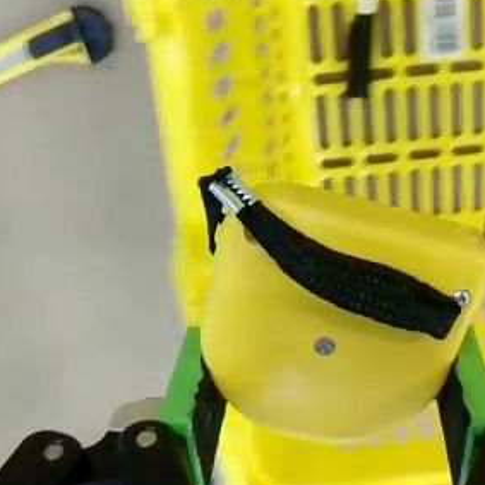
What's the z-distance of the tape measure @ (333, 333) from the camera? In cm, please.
12 cm.
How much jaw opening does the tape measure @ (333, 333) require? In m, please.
0.05 m.
